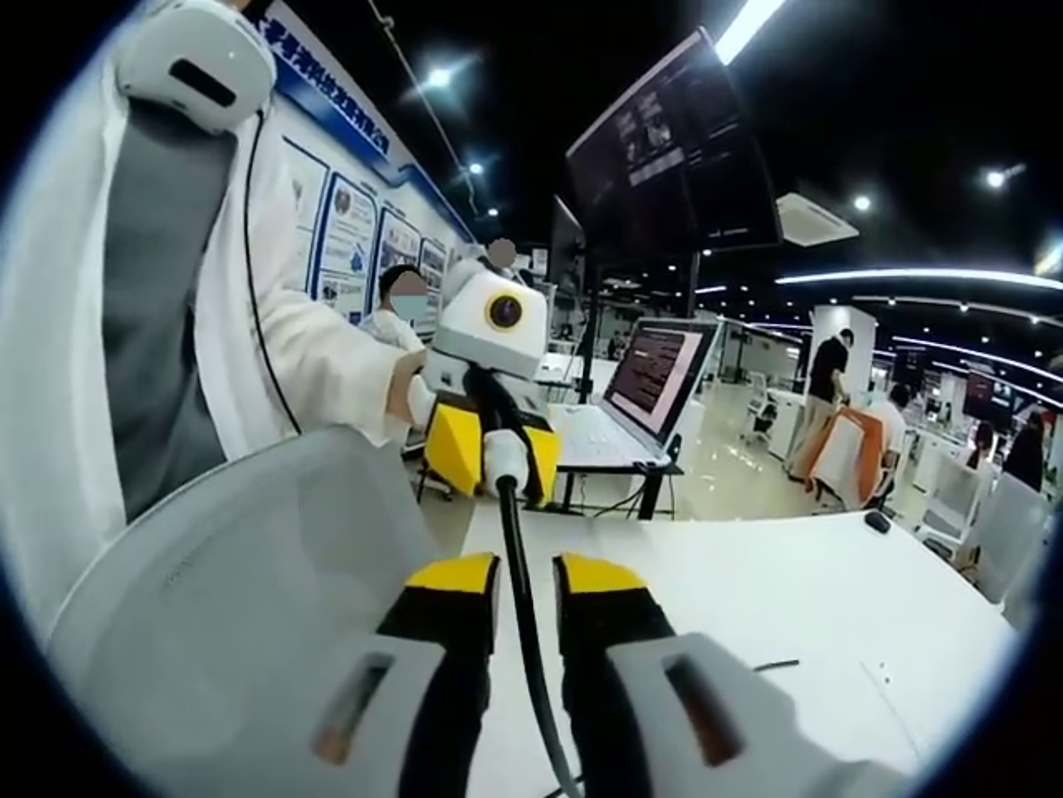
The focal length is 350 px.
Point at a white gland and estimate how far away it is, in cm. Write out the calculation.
Location: (505, 464)
Edges: (484, 464), (527, 461)
Span in pixels = sqrt((527 - 484)^2 + (464 - 461)^2) = 43 px
Physical span ≈ 1.8 cm
Distance = focal length * physical span / span in pixels = 350 * 1.8 / 43 = 14.7 cm
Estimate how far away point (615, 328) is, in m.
4.343
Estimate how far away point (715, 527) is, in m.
0.596
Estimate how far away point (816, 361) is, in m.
2.537
